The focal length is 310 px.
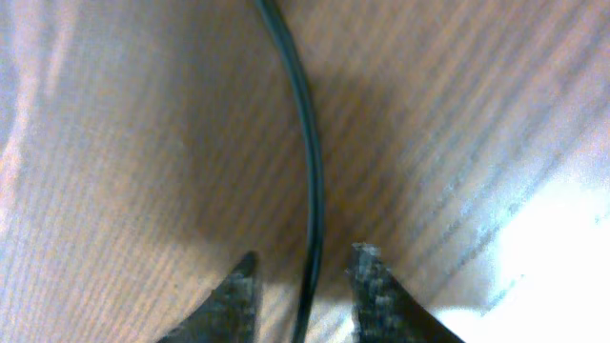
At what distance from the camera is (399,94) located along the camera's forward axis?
8.4cm

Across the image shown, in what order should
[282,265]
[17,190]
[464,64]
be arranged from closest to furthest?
[464,64]
[282,265]
[17,190]

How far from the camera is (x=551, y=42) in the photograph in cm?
7.3

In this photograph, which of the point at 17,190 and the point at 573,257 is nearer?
the point at 573,257

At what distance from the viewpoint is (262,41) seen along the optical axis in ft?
0.302

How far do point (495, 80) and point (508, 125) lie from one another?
1.2 centimetres

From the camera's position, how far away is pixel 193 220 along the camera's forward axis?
11.1 cm

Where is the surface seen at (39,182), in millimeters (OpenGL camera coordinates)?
(-110, -5, -129)

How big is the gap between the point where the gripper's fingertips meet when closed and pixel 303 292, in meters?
0.011

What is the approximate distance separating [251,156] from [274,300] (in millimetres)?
51

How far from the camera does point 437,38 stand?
8.0cm

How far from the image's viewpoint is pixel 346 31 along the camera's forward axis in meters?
0.085

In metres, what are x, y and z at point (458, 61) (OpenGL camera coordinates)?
(0.040, 0.028, -0.079)

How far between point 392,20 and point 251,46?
41mm

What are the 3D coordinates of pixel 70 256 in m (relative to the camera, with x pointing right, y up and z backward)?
(-0.100, -0.037, -0.132)

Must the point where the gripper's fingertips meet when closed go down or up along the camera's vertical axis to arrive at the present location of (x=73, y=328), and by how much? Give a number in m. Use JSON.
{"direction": "down", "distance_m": 0.037}

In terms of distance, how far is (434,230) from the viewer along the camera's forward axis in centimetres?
8.8

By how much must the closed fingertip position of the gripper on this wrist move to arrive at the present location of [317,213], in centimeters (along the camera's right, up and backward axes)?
(0.5, 2.1, -0.2)

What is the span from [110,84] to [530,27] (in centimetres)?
12.9

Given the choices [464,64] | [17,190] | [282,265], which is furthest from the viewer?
[17,190]

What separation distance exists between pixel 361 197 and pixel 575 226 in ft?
0.178

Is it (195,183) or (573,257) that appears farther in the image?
(195,183)

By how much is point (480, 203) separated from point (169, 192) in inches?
3.96

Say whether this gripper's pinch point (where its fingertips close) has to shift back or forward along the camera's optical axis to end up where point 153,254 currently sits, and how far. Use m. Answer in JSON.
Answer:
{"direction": "forward", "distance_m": 0.024}

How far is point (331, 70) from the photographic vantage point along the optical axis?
88 mm

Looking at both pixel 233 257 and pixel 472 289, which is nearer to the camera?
pixel 472 289

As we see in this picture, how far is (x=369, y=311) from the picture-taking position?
80 millimetres
